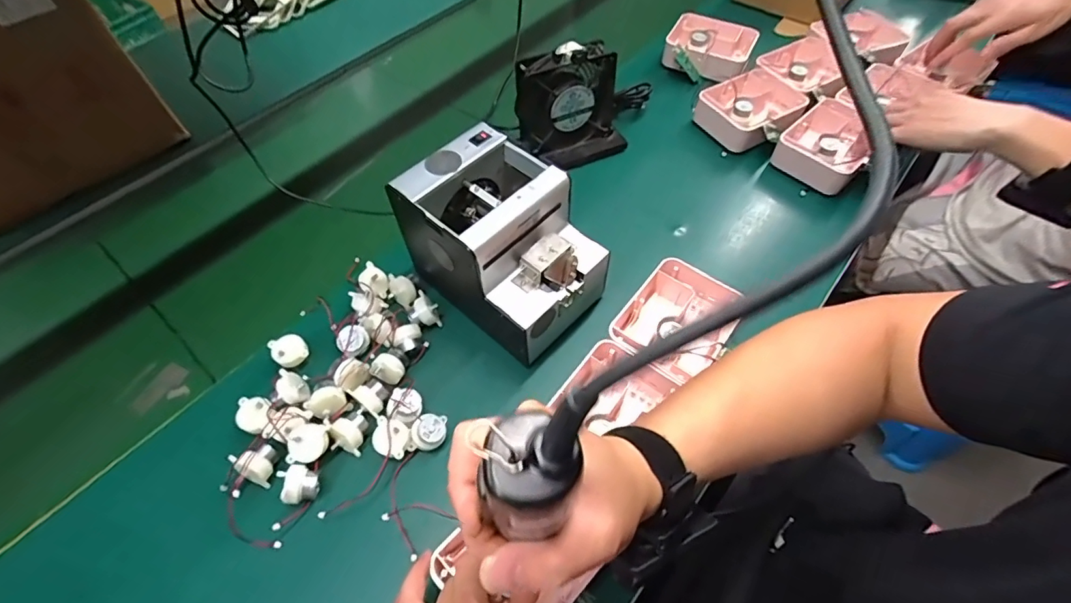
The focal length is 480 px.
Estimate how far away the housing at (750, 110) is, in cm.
68.6
